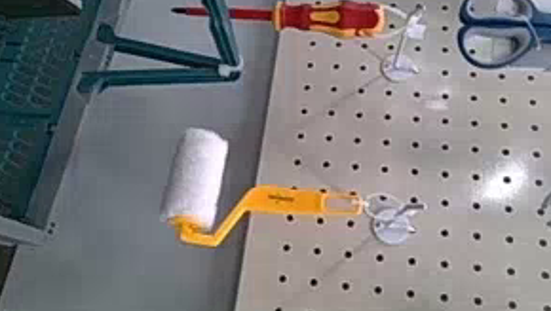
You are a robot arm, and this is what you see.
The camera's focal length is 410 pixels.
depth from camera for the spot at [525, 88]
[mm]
419 mm
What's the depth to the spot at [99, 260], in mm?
434 mm
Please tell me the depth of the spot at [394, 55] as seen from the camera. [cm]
44.7 cm
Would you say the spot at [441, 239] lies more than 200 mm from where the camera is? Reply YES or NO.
YES
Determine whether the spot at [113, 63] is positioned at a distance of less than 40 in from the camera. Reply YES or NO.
YES
